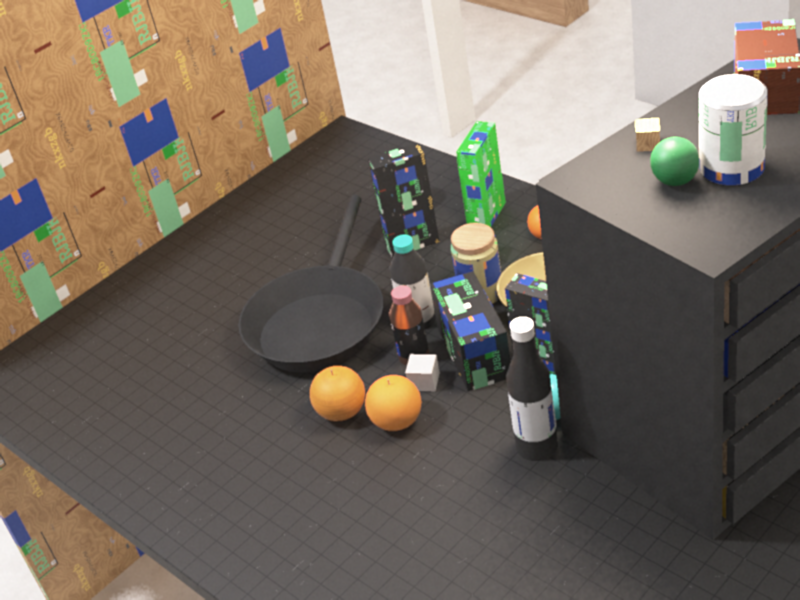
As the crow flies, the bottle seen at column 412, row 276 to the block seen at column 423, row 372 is 0.16 metres.
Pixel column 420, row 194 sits 2.11 metres from the camera.
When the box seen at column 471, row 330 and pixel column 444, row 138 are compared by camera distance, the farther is pixel column 444, row 138.
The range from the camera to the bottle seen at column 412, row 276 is 1.93 metres.
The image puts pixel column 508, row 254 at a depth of 2.12 metres.
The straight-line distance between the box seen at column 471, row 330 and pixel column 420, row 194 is 0.36 metres.
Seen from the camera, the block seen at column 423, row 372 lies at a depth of 1.87 metres.
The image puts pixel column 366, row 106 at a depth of 3.85 metres.
